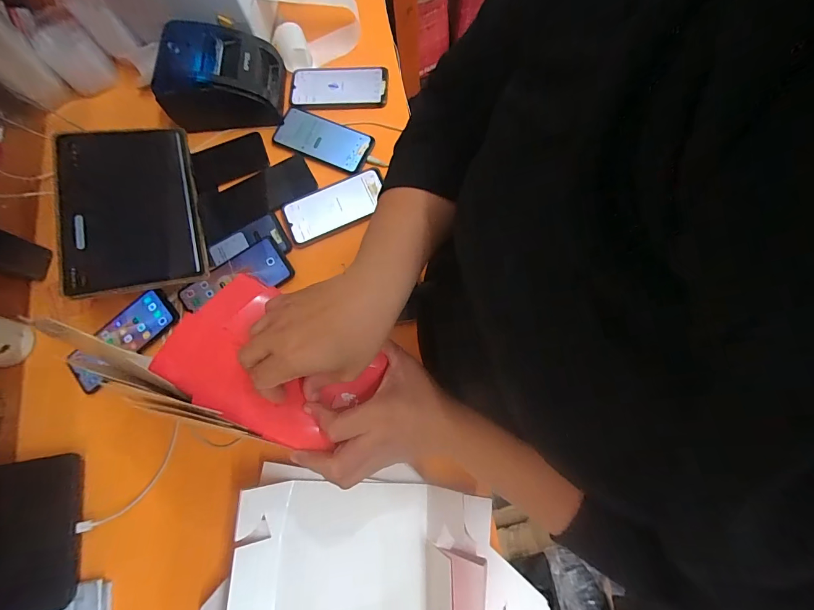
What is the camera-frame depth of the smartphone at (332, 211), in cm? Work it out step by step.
Opposite edges: (287, 227), (382, 185)
Physical size parallel to the image plane ≈ 16.6 cm
Apparent size = √((382 − 287)² + (227 − 185)²) = 104 px
Focal length ≈ 360 px
Depth = focal length × physical size / apparent size = 360 × 16.6 / 104 = 57.5 cm
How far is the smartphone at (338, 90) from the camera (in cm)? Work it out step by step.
Opposite edges: (290, 89), (387, 87)
Physical size parallel to the image plane ≈ 17.0 cm
Apparent size = √((387 − 290)² + (89 − 87)²) = 97 px
Depth = focal length × physical size / apparent size = 360 × 17.0 / 97 = 63.1 cm
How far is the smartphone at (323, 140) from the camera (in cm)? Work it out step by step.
Opposite edges: (280, 124), (367, 157)
Physical size parallel to the image plane ≈ 15.8 cm
Apparent size = √((367 − 280)² + (157 − 124)²) = 93 px
Depth = focal length × physical size / apparent size = 360 × 15.8 / 93 = 61.2 cm
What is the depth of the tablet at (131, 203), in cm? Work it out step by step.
Opposite edges: (131, 130), (131, 290)
Physical size parallel to the image plane ≈ 22.3 cm
Apparent size = 290 − 130 = 160 px
Depth = focal length × physical size / apparent size = 360 × 22.3 / 160 = 50.2 cm
